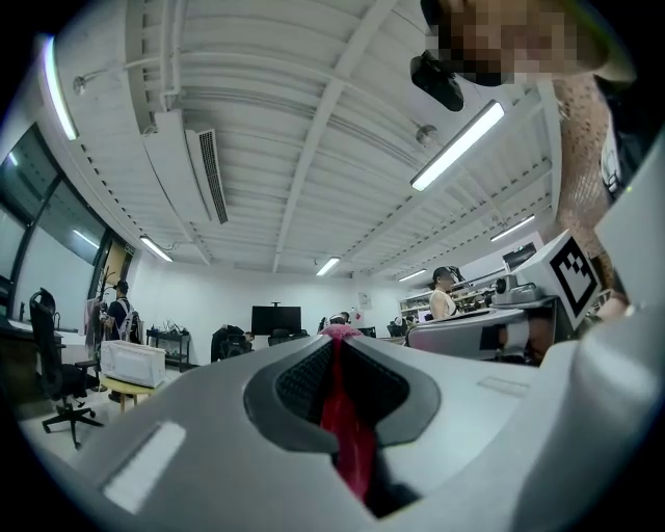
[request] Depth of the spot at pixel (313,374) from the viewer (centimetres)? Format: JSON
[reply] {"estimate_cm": 8.2}
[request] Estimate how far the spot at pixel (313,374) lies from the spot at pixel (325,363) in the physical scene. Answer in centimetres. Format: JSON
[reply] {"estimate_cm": 1.6}
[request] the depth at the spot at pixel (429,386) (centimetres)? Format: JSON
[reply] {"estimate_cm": 4.5}
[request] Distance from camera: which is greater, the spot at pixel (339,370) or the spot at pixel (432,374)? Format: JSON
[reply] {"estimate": "spot at pixel (339,370)"}
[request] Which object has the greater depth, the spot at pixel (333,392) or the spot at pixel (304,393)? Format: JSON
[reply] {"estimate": "spot at pixel (333,392)"}
